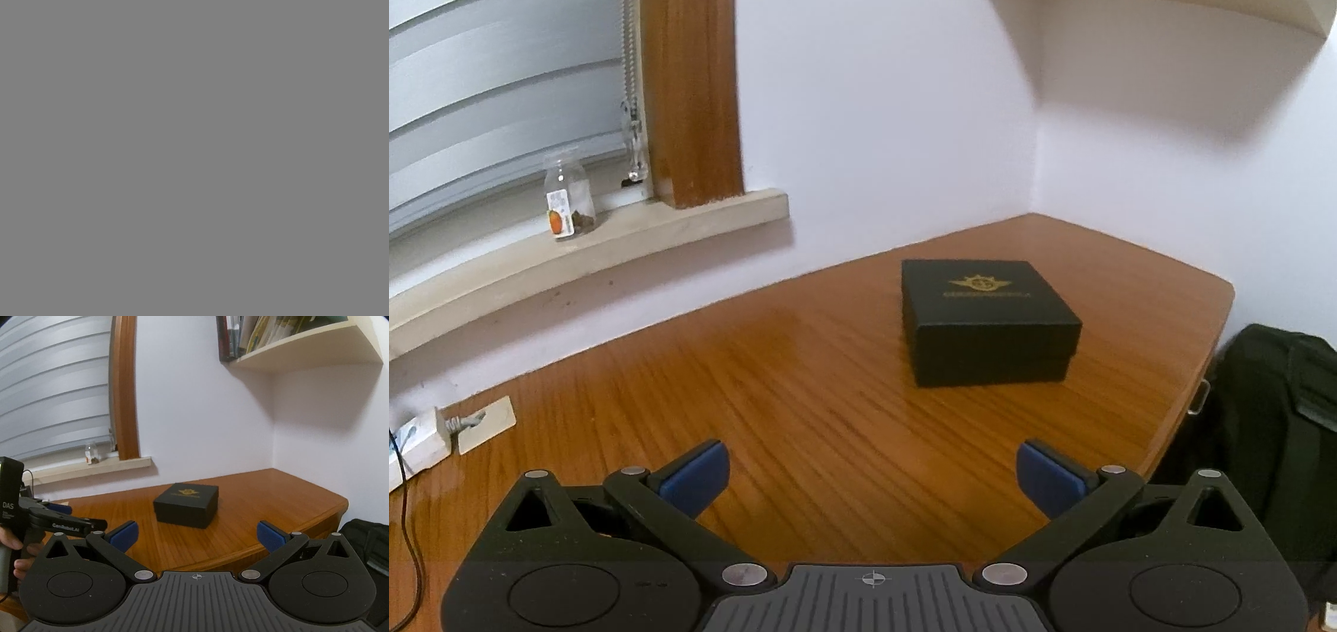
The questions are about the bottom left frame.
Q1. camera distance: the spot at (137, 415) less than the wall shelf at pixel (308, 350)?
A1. No

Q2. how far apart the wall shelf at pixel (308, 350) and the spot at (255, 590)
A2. Roughly 58.5 cm.

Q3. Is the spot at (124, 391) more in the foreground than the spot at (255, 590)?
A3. No

